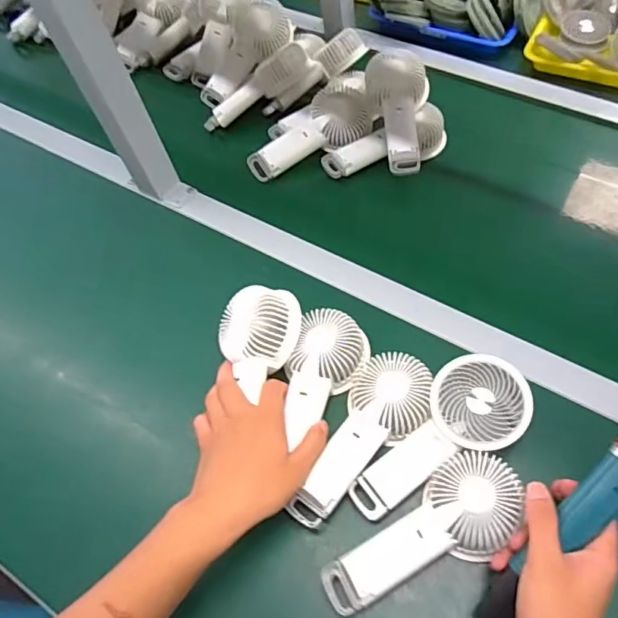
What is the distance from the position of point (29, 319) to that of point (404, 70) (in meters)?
0.748

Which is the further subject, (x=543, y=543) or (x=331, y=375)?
(x=331, y=375)

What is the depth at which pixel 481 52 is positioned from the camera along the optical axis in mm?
792

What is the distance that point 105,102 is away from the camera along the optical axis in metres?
0.607

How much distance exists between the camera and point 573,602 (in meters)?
0.309

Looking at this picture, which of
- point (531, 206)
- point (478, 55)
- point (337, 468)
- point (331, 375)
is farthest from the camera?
point (478, 55)

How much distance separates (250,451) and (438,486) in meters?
0.166

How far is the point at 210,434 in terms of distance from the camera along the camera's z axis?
0.452 m

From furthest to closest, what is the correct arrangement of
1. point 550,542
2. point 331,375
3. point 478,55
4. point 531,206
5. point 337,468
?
point 478,55, point 531,206, point 331,375, point 337,468, point 550,542

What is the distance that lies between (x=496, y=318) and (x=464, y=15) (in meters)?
0.486

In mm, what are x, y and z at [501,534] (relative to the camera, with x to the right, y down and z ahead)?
(157, 182, 378)

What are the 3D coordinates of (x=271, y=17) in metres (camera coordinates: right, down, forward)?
(-0.045, -0.425, 0.774)

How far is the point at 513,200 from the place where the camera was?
0.659 meters

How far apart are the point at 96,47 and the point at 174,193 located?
18.5cm

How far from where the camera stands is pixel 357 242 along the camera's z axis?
0.722 meters

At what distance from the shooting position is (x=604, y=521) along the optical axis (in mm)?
340

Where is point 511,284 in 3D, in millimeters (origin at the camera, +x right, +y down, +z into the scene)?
(285, -33, 666)

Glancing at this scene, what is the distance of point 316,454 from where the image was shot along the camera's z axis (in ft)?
1.456

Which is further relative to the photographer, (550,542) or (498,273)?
(498,273)

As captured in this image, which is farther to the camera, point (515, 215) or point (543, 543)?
point (515, 215)

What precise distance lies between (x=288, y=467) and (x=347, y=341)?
14.3 cm

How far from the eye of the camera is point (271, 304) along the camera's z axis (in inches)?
19.65

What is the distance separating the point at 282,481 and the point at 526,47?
0.747 metres
